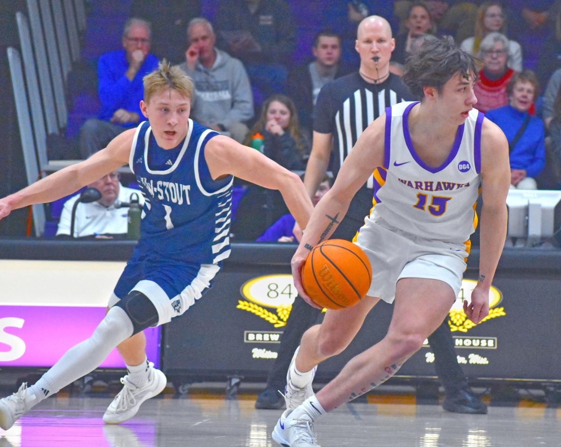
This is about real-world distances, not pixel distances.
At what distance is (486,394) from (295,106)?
536 cm

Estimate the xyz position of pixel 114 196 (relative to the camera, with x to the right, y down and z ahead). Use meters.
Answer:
(-1.28, -0.21, 12.30)

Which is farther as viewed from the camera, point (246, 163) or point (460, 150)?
point (246, 163)

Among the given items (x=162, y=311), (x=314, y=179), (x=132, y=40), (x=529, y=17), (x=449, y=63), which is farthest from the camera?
(x=529, y=17)

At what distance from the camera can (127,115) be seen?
15031 mm

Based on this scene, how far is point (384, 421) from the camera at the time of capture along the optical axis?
28.5 ft

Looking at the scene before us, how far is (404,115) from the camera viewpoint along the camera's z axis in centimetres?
652

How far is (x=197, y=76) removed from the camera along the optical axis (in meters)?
15.8

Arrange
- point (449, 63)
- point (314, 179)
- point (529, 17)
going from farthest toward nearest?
point (529, 17) → point (314, 179) → point (449, 63)

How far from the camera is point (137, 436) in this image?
731cm

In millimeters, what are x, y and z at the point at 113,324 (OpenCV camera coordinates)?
(-755, 455, 7191)

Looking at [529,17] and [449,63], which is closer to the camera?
[449,63]

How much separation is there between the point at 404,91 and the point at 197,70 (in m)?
6.74

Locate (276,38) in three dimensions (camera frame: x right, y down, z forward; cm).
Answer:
(-4, -208, 1784)

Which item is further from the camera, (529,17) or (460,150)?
(529,17)

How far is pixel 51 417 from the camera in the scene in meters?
8.40

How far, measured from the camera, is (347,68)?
17422 mm

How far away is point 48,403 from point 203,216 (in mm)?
2334

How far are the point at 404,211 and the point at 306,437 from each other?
3.47 feet

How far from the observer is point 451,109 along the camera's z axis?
630cm

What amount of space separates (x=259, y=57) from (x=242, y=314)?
24.4ft

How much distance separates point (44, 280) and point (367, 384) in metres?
4.46

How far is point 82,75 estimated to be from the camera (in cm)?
1762
